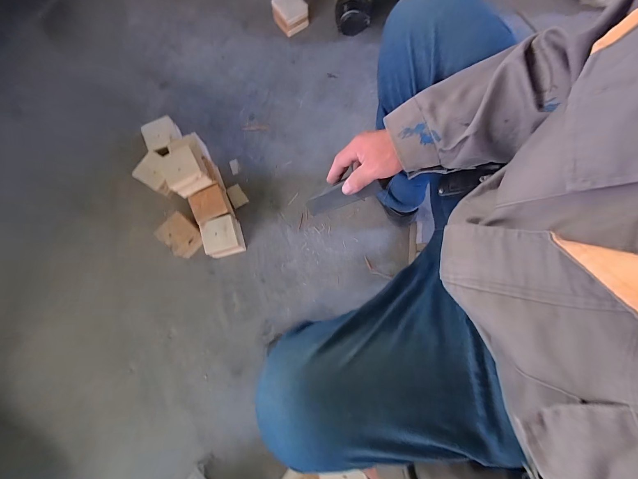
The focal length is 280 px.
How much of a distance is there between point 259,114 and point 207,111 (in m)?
0.169

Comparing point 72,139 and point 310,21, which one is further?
point 72,139

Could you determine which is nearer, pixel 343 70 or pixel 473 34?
pixel 473 34

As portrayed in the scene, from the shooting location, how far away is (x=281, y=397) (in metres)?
0.276

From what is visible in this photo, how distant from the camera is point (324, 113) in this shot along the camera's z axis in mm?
915

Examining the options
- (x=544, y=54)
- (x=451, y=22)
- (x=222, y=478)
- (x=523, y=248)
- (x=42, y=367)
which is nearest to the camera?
(x=523, y=248)

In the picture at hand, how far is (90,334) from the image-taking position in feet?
2.753

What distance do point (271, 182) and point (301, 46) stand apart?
1.676 ft

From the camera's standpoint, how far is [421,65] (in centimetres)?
41.5

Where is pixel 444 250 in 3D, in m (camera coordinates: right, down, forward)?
(0.128, 0.011, 0.283)

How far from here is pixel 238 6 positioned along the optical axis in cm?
101.5

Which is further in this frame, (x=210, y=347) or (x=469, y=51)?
(x=210, y=347)

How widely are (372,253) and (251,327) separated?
0.403 meters

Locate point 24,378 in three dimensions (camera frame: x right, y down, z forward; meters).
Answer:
(-0.864, 0.406, 0.815)

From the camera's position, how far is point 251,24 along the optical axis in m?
1.014

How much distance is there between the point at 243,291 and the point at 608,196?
770mm

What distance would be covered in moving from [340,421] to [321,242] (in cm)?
58.4

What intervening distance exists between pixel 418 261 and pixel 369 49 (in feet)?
2.722

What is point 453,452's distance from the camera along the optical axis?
0.279m

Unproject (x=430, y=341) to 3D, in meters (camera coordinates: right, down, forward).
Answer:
(0.128, 0.117, 0.321)

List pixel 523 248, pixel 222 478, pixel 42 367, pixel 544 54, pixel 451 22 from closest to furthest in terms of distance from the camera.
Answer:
pixel 523 248
pixel 544 54
pixel 451 22
pixel 222 478
pixel 42 367

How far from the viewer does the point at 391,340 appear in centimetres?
31.8

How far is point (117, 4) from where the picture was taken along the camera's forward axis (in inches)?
39.29
